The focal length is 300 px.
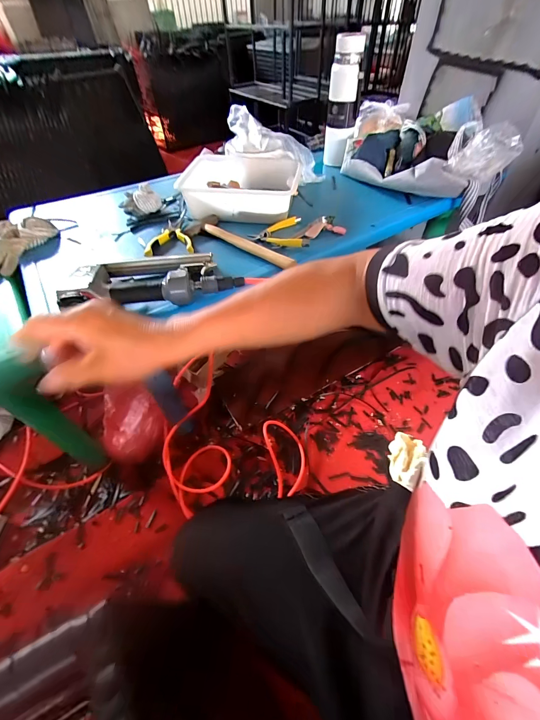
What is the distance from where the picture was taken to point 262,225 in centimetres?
70.7

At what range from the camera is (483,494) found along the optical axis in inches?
7.43

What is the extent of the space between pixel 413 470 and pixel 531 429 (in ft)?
0.692

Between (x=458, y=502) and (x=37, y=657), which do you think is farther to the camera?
(x=458, y=502)

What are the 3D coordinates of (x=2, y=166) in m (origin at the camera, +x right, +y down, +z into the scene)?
(-0.964, -0.695, 1.087)

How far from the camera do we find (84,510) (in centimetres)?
77.8

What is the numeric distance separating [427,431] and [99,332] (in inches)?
36.34

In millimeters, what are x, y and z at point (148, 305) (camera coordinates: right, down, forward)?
(-206, -93, 512)

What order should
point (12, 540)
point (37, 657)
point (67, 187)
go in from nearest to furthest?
point (37, 657), point (12, 540), point (67, 187)

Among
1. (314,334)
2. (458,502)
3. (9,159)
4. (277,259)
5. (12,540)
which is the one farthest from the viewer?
(9,159)

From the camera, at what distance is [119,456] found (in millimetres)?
820

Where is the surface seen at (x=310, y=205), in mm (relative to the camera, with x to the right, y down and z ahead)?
(104, -393, 768)

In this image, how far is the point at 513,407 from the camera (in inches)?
7.06

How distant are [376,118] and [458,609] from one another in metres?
1.213

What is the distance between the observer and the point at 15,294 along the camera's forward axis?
57.3cm

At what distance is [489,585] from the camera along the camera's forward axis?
167 mm

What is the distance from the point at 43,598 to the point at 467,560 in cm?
86.7

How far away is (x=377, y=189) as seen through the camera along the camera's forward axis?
31.23 inches

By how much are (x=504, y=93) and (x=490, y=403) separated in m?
1.005

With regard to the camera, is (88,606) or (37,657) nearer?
(37,657)

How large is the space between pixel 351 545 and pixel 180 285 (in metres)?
0.440

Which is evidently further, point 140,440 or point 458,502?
point 140,440

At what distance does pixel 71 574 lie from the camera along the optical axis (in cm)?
68.3
